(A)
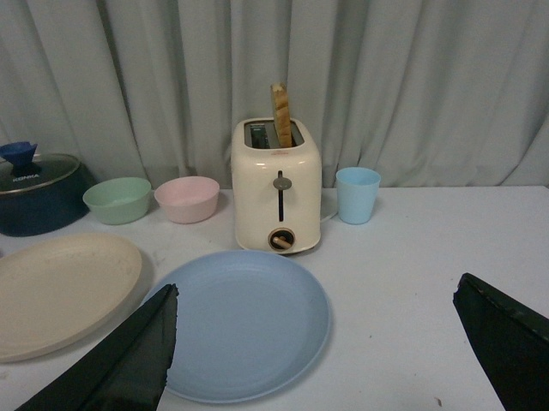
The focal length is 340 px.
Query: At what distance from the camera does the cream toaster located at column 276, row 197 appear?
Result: approximately 47.3 cm
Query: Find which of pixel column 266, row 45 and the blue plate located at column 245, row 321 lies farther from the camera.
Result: pixel column 266, row 45
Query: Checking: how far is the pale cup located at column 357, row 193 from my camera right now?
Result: approximately 58.1 cm
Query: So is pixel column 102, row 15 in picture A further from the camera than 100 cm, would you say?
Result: no
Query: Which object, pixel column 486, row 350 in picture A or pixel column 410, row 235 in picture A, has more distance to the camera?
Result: pixel column 410, row 235 in picture A
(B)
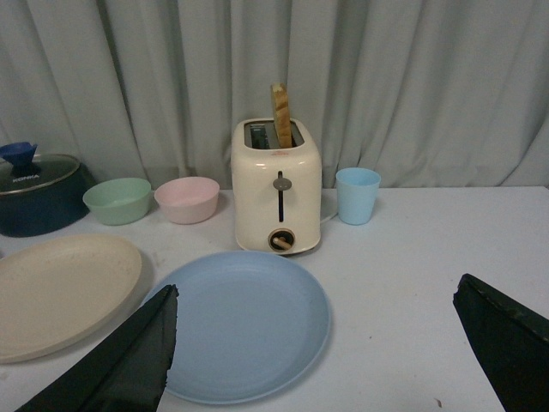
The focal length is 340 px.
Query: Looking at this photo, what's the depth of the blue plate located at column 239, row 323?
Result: approximately 41.9 cm
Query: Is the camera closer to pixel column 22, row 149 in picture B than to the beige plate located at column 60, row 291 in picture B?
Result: no
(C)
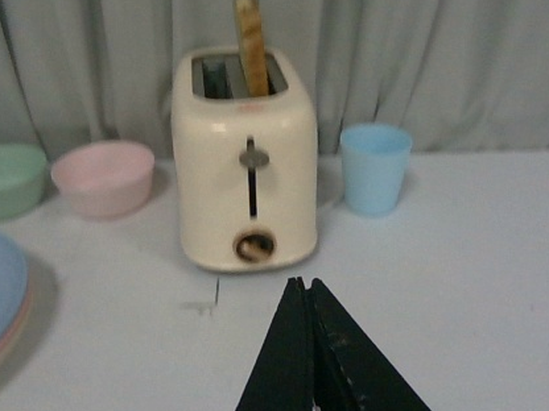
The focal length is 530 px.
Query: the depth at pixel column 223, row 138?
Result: approximately 42.9 cm
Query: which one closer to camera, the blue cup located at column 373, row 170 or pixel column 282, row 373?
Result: pixel column 282, row 373
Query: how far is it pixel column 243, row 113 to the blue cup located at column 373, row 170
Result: approximately 18.6 cm
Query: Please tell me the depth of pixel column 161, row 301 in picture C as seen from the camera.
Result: approximately 48.0 cm
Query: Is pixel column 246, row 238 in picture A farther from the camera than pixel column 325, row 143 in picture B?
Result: no
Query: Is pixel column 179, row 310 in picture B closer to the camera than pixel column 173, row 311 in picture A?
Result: no
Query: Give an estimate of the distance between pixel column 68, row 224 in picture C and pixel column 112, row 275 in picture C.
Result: approximately 11.5 cm
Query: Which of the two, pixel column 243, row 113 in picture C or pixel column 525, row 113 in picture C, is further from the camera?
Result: pixel column 525, row 113 in picture C
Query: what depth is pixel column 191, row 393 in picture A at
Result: approximately 33.0 cm
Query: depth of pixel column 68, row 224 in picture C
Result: approximately 58.4 cm
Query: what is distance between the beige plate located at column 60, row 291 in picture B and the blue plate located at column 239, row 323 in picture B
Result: approximately 26.6 cm
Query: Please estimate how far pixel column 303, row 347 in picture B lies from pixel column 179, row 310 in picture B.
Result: approximately 16.7 cm
